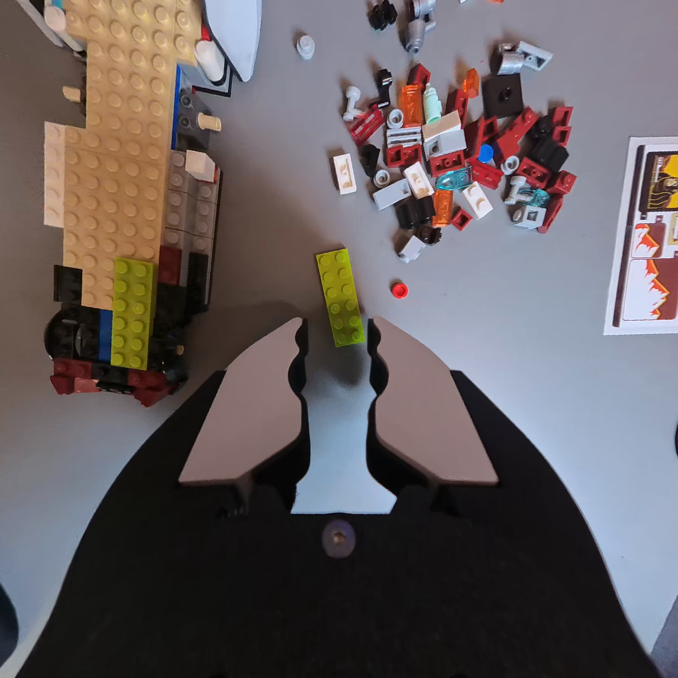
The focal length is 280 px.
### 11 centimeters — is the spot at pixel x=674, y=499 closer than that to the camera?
No

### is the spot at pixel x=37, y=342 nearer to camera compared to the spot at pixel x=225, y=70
No

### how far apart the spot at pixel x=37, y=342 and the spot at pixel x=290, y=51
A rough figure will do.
About 19 centimeters

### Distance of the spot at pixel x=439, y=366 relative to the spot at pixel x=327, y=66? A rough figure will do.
About 14 centimeters

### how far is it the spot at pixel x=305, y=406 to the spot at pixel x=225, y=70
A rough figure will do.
About 15 centimeters

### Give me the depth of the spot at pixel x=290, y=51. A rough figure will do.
About 13 centimeters

